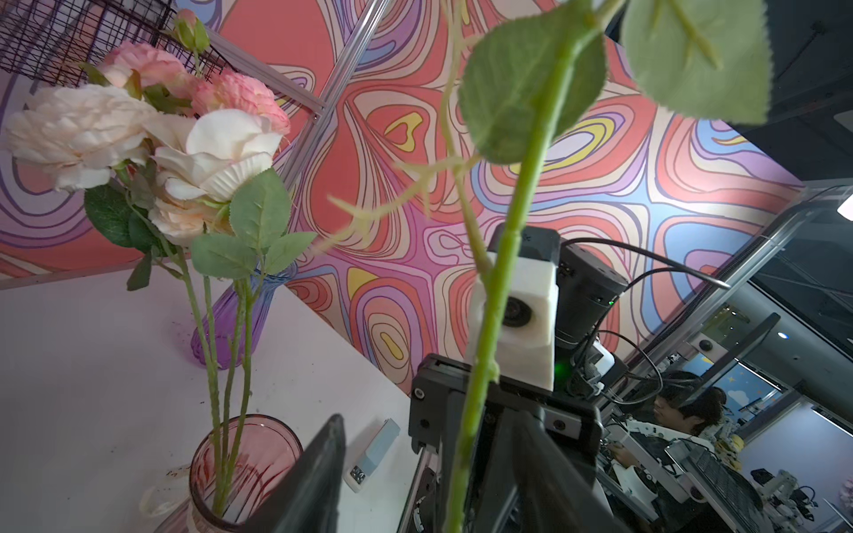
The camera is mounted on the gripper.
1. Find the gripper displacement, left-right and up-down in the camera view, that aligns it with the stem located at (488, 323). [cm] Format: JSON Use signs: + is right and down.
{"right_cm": 1.9, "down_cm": -3.2}
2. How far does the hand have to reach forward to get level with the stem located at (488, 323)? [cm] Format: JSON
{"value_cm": 1.1}
